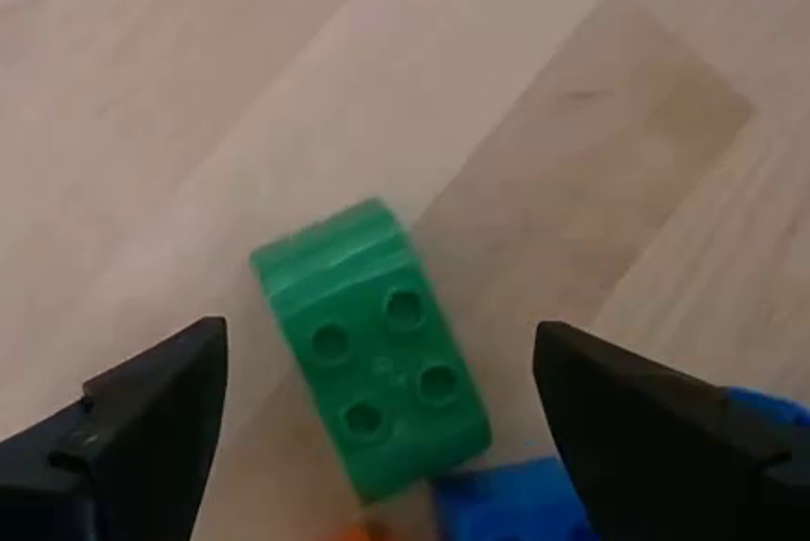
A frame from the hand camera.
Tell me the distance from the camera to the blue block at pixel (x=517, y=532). about 12.4 cm
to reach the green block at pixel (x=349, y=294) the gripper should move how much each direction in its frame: 0.5 cm left, 0.5 cm up, 1.5 cm forward
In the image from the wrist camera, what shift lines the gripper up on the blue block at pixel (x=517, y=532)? 3.0 cm right, 4.2 cm down
